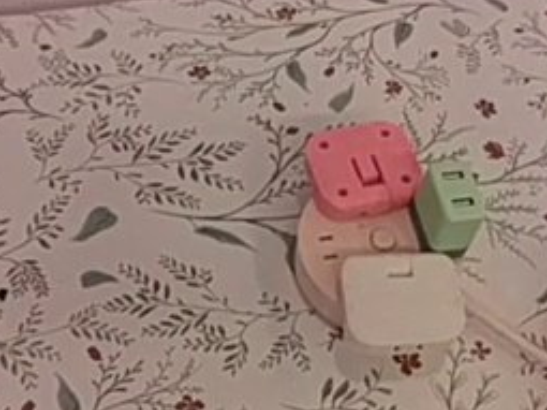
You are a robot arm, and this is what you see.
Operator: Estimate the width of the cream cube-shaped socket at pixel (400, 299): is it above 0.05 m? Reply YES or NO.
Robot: YES
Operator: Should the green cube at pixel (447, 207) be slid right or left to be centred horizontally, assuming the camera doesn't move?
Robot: left
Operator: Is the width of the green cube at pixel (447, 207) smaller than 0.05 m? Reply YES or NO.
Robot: YES
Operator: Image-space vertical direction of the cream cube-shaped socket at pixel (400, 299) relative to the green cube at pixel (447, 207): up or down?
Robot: down
